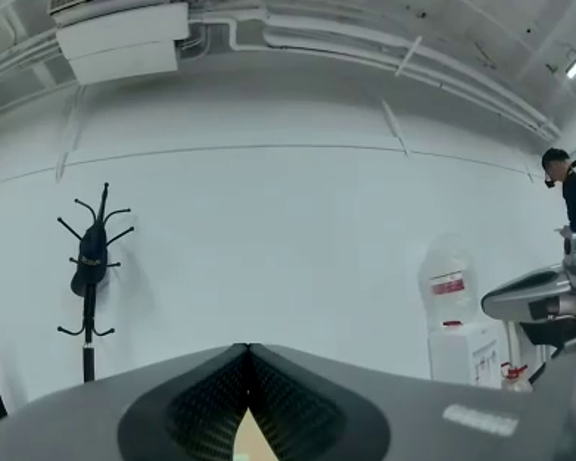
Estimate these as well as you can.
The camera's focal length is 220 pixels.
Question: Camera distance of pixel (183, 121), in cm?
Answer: It's about 135.4 cm away.

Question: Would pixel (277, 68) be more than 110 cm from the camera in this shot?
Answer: yep

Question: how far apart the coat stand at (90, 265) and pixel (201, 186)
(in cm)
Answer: 71.7 cm

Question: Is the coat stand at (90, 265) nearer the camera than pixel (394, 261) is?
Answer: yep

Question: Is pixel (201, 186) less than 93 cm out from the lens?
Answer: nope

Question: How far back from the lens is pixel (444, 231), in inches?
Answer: That's 57.4 in.

